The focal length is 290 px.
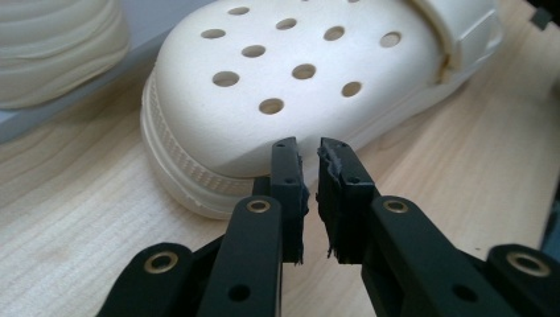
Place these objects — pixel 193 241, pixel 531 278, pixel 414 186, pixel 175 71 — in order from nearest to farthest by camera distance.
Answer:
pixel 531 278 → pixel 175 71 → pixel 193 241 → pixel 414 186

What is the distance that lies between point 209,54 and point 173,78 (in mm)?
17

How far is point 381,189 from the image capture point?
7.14 inches

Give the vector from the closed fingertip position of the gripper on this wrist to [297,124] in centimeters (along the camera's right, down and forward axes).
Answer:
(-0.4, -1.4, -0.9)

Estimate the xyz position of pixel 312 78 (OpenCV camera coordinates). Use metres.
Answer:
(0.012, -0.031, 0.110)

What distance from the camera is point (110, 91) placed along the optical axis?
157 mm

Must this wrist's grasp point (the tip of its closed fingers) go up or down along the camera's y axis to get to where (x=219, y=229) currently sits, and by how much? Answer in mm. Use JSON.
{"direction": "down", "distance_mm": 33}

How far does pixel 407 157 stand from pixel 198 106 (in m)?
0.15

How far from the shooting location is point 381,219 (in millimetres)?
64

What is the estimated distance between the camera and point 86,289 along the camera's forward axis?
11.9cm

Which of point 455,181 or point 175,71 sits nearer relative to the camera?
point 175,71

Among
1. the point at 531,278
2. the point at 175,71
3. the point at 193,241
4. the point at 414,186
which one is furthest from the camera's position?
the point at 414,186

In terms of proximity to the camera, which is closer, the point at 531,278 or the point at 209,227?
the point at 531,278

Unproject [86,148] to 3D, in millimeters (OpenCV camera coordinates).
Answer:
(-96, -5, 141)

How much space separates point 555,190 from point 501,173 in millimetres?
55

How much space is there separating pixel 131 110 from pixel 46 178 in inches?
2.01

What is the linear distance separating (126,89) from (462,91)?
26.1cm

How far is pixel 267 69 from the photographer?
0.11 metres

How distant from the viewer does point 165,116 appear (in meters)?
0.11

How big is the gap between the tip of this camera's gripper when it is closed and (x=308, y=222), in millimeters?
58

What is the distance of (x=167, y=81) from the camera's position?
108mm

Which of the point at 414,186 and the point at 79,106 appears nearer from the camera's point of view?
the point at 79,106

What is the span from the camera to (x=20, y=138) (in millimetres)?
135

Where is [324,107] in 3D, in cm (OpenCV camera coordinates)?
(1.6, -1.9, 10.6)

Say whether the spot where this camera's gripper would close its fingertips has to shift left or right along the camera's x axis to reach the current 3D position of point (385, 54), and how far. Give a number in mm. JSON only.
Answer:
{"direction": "right", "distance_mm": 34}

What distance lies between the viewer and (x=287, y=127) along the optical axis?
10.2cm
